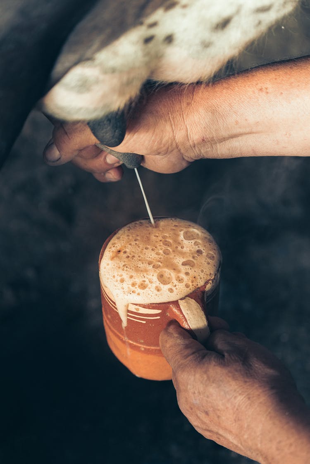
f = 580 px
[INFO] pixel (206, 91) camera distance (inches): 18.1
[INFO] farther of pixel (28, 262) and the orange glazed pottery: pixel (28, 262)
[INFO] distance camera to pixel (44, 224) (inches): 22.5
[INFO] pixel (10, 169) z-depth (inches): 21.7
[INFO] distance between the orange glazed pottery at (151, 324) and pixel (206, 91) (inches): 7.5
